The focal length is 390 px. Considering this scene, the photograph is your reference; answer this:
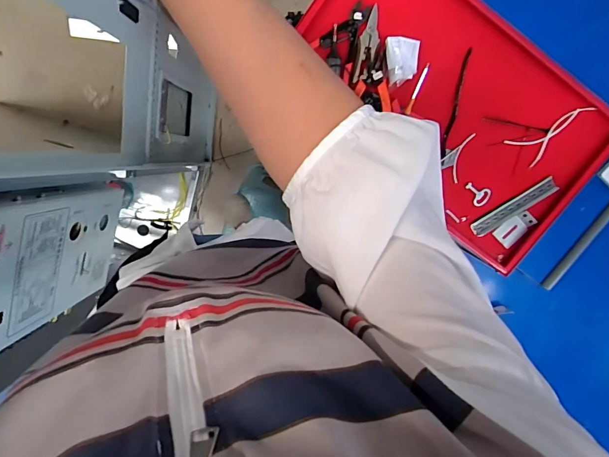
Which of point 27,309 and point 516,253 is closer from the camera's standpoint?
point 27,309

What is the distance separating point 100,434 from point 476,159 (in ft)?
2.829

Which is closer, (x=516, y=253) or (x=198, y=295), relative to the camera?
(x=198, y=295)

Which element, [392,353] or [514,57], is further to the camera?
[514,57]

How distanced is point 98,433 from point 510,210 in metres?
0.924

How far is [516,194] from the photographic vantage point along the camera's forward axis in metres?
0.867

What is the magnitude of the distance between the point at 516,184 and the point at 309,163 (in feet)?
2.547

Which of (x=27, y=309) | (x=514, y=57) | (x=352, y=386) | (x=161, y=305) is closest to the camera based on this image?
(x=352, y=386)

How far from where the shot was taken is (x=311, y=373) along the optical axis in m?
0.199

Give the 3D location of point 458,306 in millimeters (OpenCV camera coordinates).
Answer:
(87, 44, 217)

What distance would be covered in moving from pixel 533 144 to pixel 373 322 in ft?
2.598

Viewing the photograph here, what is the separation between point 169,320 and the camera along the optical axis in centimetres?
22.7

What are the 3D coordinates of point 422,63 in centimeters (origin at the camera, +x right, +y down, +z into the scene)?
(24.7, -34.6, 80.4)

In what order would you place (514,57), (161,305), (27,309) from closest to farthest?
(161,305) < (27,309) < (514,57)

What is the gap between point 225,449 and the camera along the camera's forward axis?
17.9 cm

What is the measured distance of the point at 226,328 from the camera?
21.8 centimetres

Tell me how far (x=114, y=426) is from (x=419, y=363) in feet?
0.482

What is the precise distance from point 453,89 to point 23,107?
177.4cm

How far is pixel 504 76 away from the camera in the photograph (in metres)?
0.827

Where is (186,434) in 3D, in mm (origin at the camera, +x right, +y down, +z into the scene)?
(-57, 98, 187)

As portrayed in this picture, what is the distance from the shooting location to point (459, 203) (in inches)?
35.09

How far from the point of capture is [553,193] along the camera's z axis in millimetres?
839

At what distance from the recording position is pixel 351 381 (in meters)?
0.198
